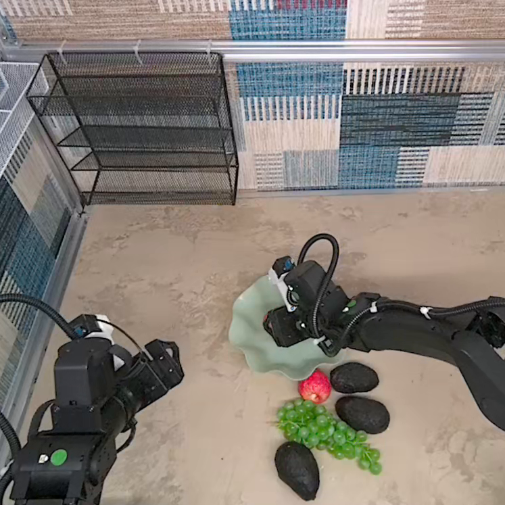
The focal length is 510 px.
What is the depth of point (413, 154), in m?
1.206
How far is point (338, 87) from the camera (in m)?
1.064
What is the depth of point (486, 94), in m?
1.084
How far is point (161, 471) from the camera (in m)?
0.838
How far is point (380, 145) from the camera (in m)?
1.176
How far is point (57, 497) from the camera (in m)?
0.482
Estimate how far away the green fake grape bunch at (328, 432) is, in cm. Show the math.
Physical size ≈ 18.0 cm
Endpoints: (277, 409), (379, 454)
Apparent size = √((379 - 277)² + (454 - 409)²) = 111 px
Distance = focal length × physical size / apparent size = 510 × 18.0 / 111 = 82.7 cm
